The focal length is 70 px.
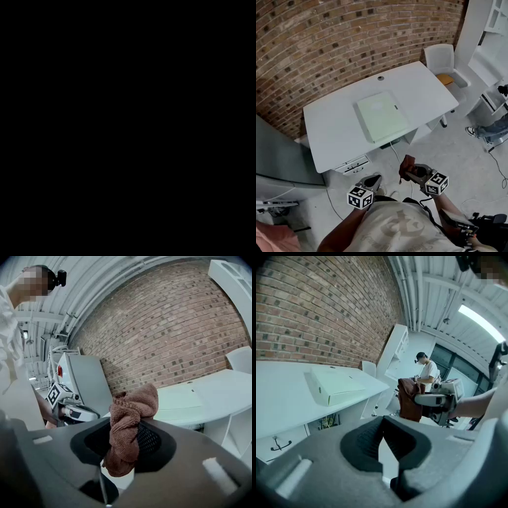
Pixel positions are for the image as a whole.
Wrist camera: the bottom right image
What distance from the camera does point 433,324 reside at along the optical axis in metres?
1.775

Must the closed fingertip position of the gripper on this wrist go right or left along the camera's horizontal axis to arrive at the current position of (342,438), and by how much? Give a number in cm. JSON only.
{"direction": "left", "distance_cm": 4.5}

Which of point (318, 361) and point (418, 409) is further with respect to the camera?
point (318, 361)

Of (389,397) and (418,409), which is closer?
(418,409)

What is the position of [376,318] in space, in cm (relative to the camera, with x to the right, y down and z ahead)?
(-8.4, -99.9, 96.0)

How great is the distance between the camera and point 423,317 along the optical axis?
1695 mm

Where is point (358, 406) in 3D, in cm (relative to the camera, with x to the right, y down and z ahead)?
(-25.1, 25.7, 74.4)

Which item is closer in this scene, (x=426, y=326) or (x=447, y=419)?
(x=447, y=419)

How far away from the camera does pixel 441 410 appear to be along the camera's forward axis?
0.631 ft

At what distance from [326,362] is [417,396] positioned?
35.62 inches

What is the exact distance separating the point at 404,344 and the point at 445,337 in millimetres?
1673

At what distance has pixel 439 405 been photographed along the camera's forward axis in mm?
177

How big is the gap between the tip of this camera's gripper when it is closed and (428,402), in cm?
13.2

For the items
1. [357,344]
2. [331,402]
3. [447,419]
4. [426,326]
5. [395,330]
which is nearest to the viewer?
[447,419]

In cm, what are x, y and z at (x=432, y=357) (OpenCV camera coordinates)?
(207.1, -101.9, 262.2)

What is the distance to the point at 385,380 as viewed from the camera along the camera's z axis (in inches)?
63.03

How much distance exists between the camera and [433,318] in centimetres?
155.8

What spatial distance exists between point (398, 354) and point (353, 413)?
160.5 centimetres

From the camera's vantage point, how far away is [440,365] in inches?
100.38

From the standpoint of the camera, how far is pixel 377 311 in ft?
2.902

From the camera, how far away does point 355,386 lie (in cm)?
41.9

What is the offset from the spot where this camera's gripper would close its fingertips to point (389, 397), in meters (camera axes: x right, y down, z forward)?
(0.169, 0.302, 1.501)

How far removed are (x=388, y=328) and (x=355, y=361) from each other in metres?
1.033

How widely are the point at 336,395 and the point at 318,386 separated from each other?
0.127 meters

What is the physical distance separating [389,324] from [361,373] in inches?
47.19

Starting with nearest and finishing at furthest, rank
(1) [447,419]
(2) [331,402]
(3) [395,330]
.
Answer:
(1) [447,419] < (2) [331,402] < (3) [395,330]

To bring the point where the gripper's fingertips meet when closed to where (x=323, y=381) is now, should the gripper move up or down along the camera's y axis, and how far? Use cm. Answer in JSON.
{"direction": "up", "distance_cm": 5.4}
